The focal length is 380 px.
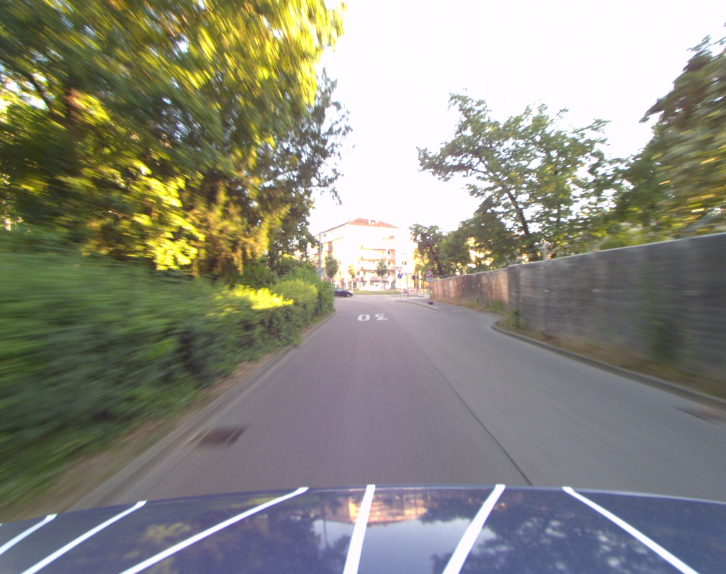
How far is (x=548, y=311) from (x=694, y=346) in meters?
4.75

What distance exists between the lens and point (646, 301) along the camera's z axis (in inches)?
245

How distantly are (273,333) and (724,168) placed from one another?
956 centimetres

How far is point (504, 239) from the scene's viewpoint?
785 inches

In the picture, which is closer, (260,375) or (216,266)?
(260,375)

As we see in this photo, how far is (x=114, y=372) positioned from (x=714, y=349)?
24.6 feet

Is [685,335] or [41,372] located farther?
[685,335]

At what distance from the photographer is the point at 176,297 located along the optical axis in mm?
5576

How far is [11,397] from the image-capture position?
272 cm

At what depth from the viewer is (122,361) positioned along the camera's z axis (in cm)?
375

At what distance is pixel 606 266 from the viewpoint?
303 inches

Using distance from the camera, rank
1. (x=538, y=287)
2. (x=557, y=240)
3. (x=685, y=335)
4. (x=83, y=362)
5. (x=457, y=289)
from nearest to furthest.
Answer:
(x=83, y=362)
(x=685, y=335)
(x=538, y=287)
(x=557, y=240)
(x=457, y=289)

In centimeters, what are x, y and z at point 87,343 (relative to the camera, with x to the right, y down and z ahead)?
(-194, 40, 273)

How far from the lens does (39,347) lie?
2926mm

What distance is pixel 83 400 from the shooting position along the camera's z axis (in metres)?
3.38

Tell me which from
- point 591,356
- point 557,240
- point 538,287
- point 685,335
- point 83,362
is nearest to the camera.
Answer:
point 83,362

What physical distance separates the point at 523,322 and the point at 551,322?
6.82 feet

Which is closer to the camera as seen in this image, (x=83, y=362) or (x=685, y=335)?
(x=83, y=362)

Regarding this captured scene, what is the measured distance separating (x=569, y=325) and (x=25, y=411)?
9.78 meters

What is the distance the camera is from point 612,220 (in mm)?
17785

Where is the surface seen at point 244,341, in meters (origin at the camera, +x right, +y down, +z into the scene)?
(-2.32, 1.08, 7.57)

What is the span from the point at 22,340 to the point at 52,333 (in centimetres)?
26

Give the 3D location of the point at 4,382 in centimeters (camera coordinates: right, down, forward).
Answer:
(-246, 66, 268)
